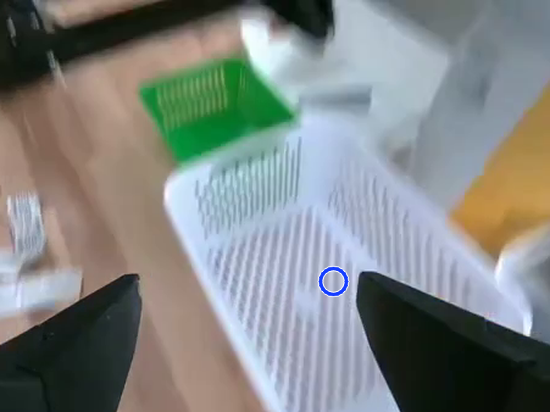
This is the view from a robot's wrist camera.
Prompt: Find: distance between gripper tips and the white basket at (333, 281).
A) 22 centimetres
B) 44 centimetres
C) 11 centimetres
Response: A

